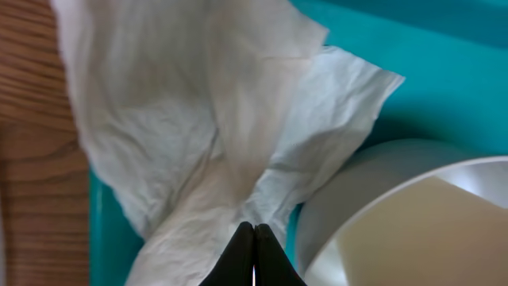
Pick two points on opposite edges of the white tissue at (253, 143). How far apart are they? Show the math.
Physical span ≈ 13.1 cm
Opposite edges: (81, 143), (360, 143)
Span in pixels = 360 - 81 = 279 px
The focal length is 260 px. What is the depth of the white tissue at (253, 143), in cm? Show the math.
Distance = focal length × physical span / span in pixels = 260 × 13.1 / 279 = 12.2 cm
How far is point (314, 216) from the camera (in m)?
0.119
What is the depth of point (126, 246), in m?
0.137
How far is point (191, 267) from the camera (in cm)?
13.4
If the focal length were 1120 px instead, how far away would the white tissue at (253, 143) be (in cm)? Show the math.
Distance = focal length × physical span / span in pixels = 1120 × 13.1 / 279 = 52.6 cm
